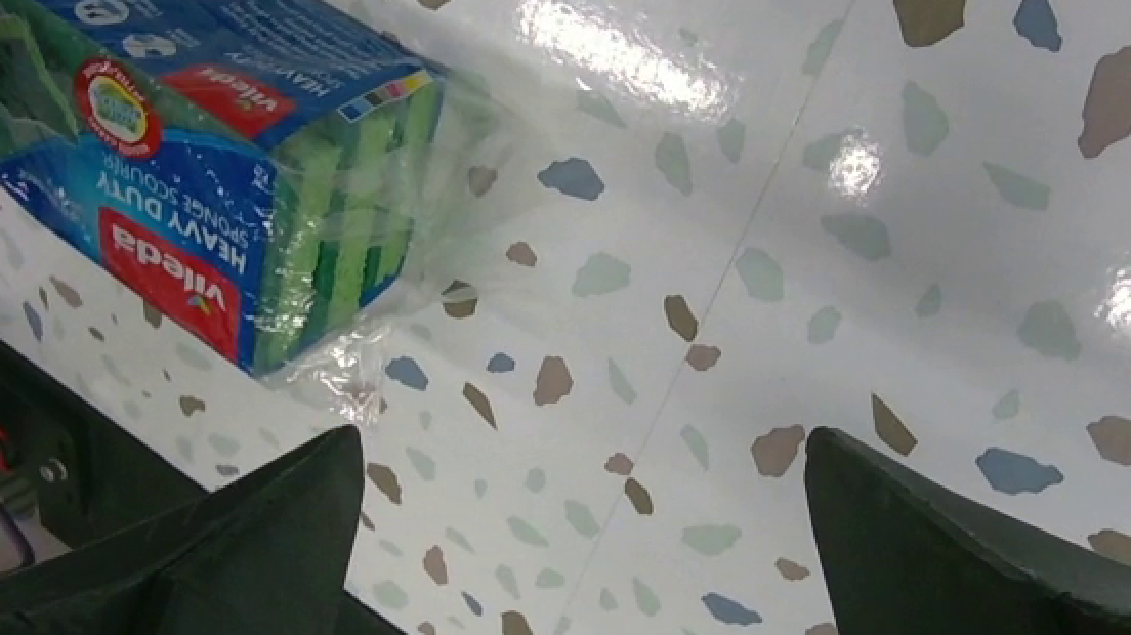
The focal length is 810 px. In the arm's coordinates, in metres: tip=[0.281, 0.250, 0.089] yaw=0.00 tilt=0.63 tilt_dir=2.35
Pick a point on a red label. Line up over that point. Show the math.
Red label: pixel (156, 267)
Going straight down, the gripper lands at: (723, 303)
Offset right in the image ≈ -0.139 m
Offset up in the image ≈ 0.007 m
Image right, in the arm's axes = (cos(yaw), sin(yaw)) = (cos(0.00), sin(0.00)) = (1.000, 0.000)
Image up, in the arm's axes = (-sin(yaw), cos(yaw)) = (0.000, 1.000)
Move = offset right * image right + offset up * image up = -0.139 * (1.000, 0.000) + 0.007 * (0.000, 1.000) = (-0.139, 0.007) m
Goal = tip + move = (0.281, 0.250) + (-0.139, 0.007) = (0.142, 0.257) m
Distance to move = sqrt((-0.139)^2 + 0.007^2) = 0.139 m
Already lined up (within 0.02 m)? 0.139 >= 0.02, so no
